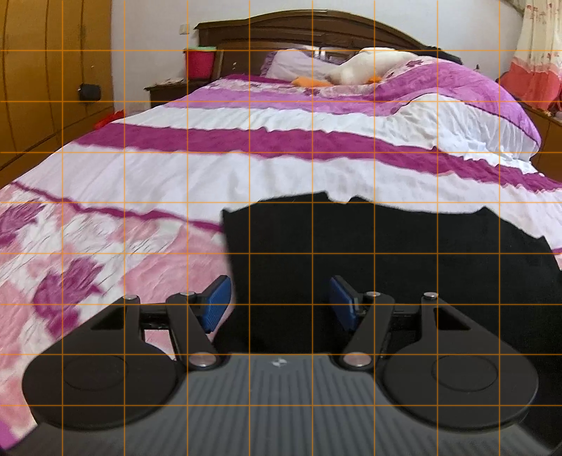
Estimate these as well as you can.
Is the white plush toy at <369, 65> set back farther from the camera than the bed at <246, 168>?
Yes.
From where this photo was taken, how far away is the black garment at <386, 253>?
Around 243 millimeters.
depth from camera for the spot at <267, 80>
Around 1468 millimeters.
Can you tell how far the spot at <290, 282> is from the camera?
Around 205 millimeters.
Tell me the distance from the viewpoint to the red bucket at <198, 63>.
Around 1612 millimeters.
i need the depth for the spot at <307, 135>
Around 560 millimeters.
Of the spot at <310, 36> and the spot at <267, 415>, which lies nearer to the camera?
The spot at <267, 415>.
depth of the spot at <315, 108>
Around 867 millimeters.
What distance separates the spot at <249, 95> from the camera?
Around 1102 millimeters.
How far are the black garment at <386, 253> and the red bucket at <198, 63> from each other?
Around 1937 millimeters.
